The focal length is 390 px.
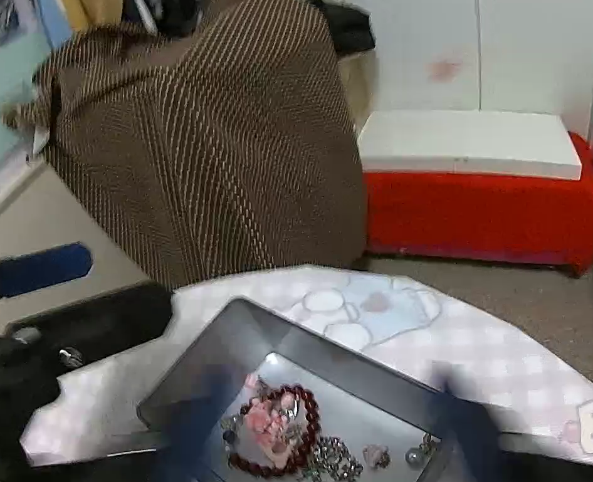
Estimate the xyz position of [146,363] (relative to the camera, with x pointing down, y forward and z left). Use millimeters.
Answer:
(100, 296, 127)

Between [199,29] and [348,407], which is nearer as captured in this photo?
[348,407]

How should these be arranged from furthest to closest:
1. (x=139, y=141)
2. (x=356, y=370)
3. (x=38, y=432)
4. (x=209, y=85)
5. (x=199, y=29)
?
(x=199, y=29), (x=139, y=141), (x=209, y=85), (x=38, y=432), (x=356, y=370)

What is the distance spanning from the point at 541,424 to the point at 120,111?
705 mm

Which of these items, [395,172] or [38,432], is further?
[395,172]

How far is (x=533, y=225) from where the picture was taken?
911 mm

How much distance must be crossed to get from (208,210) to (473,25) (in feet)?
3.016

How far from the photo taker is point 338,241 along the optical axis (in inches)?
37.64

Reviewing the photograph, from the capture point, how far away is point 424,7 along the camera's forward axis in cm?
94.3

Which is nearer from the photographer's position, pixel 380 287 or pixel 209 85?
pixel 380 287

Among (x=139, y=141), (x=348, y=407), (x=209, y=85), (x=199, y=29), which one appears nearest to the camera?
(x=348, y=407)

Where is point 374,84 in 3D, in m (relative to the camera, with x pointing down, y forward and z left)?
(-0.516, 1.180, -0.246)

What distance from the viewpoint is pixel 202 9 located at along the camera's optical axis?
1.023 meters

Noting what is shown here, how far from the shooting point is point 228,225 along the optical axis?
655mm

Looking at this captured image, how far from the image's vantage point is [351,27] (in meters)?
0.922

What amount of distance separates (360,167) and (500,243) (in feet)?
1.499

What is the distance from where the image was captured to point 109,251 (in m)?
0.927

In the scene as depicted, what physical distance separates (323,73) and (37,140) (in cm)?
66.6

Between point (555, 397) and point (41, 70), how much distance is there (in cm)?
107.2

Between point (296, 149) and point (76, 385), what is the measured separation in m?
0.600

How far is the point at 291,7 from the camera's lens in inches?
29.58

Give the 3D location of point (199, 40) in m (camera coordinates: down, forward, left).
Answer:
(-0.343, 0.585, 0.172)

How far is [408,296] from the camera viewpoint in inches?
10.73
